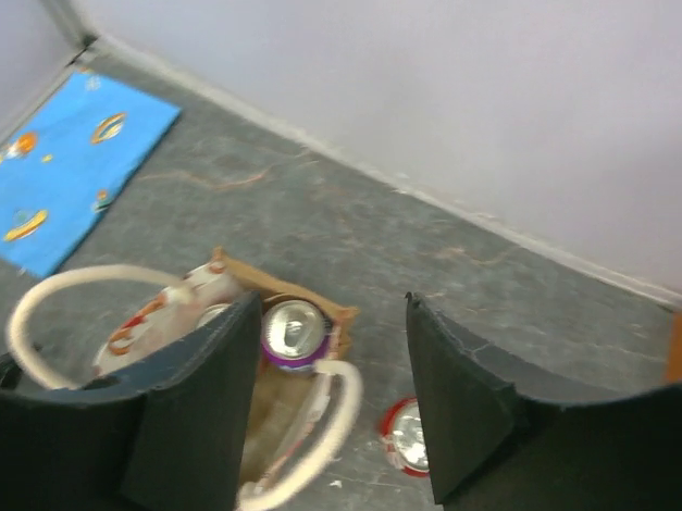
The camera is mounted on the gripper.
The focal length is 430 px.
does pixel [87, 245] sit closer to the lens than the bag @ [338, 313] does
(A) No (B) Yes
(A) No
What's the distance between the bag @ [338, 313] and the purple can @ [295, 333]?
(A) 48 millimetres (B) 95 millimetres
(A) 48 millimetres
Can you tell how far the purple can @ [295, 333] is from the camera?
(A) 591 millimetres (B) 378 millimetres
(B) 378 millimetres
